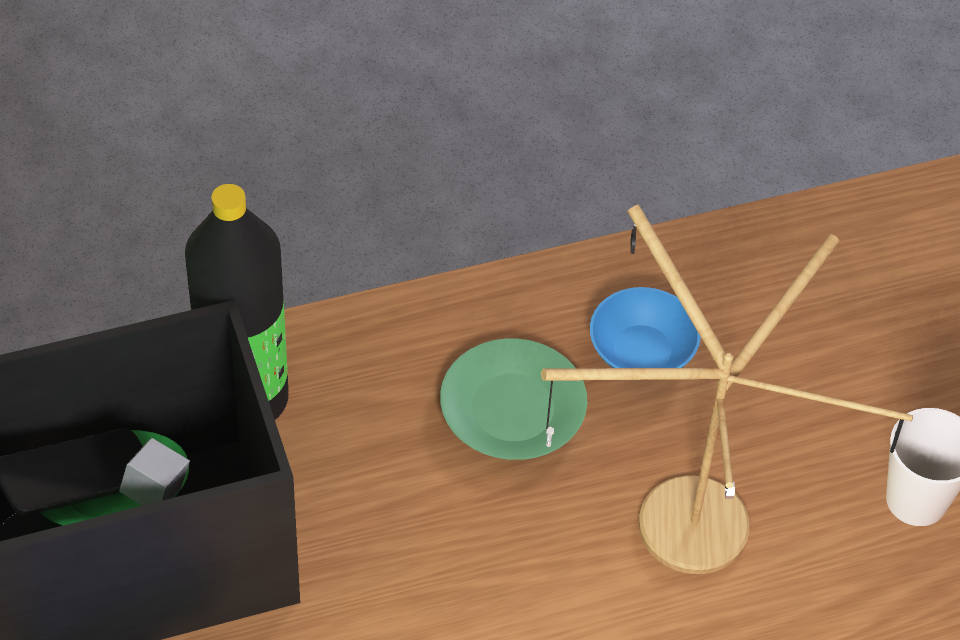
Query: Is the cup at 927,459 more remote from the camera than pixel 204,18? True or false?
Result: False
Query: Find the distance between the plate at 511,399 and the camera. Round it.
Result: 2.3 meters
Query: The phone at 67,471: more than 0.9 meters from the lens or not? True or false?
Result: True
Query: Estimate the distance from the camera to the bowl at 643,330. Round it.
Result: 2.4 meters
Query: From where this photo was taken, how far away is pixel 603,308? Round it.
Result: 2.4 meters
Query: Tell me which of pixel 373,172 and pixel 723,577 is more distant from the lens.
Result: Pixel 373,172
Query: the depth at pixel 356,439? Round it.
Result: 2.3 meters
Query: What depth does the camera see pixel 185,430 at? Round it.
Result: 2.3 meters
